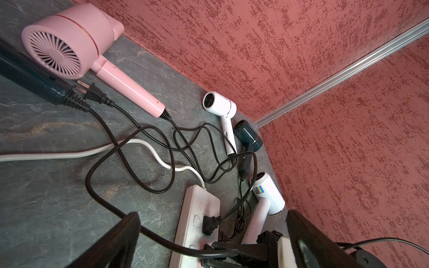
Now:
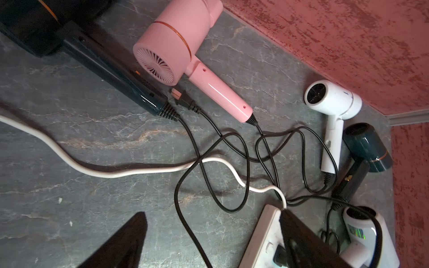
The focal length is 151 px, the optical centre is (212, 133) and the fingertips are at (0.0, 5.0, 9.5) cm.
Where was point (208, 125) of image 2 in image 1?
[124, 120]
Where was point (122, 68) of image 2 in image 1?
[8, 48]
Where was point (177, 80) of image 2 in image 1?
[84, 72]
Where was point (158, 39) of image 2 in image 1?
[61, 27]
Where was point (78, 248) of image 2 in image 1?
out of view
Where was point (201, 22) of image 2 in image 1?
[106, 30]
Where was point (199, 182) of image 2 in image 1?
[123, 172]
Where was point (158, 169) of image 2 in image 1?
[67, 154]
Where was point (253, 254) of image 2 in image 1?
[182, 231]
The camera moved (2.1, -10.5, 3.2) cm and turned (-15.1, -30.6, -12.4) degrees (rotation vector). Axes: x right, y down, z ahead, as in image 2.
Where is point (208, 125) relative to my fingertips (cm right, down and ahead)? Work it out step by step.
Match in image 1: (124, 120)
Lens distortion: small
Corrected for the turn = (124, 120) rotated by (15.1, 30.6, 12.4) degrees = (219, 73)
Shift in y = 73 − 125 = -52 px
Pixels from centre = 73 − 133 = -60 px
Depth = (focal length × move down − pixels from centre × move ahead) / shift = (151 × (-10.5) − (-60) × 3.2) / (-52) = (-1585.5 − (-192)) / (-52) = -1393.5 / (-52) = 26.8 cm
Right of the camera ≈ -0.8 cm
Down from the camera ≈ -1.2 cm
Offset = (right, down, depth) − fingertips = (-0.8, -1.2, 26.8) − (0.0, 5.0, 9.5) = (-0.8, -6.2, 17.3) cm
Would the fingertips close on that exact spot? no
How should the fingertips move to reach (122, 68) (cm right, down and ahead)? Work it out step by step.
Match in image 1: (8, 48)
Lens distortion: small
Corrected for the turn = (8, 48) rotated by (15.1, 30.6, 12.4) degrees = (150, 6)
Shift in y = 6 − 68 = -62 px
Pixels from centre = 6 − 133 = -127 px
Depth = (focal length × move down − pixels from centre × move ahead) / shift = (151 × (-10.5) − (-127) × 3.2) / (-62) = (-1585.5 − (-406.4)) / (-62) = -1179.1 / (-62) = 19.0 cm
Right of the camera ≈ -11.4 cm
Down from the camera ≈ -7.7 cm
Offset = (right, down, depth) − fingertips = (-11.4, -7.7, 19.0) − (0.0, 5.0, 9.5) = (-11.4, -12.7, 9.5) cm
Would the fingertips close on that exact spot? no
